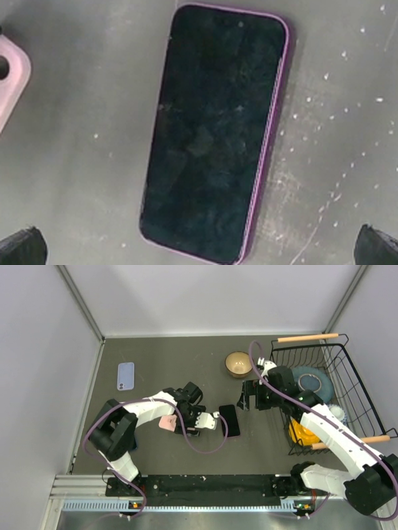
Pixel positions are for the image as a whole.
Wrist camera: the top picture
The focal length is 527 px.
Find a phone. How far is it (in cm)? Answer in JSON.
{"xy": [215, 133], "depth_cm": 30.2}
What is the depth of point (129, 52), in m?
0.325
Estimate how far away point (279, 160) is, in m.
0.300
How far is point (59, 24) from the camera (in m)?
0.340
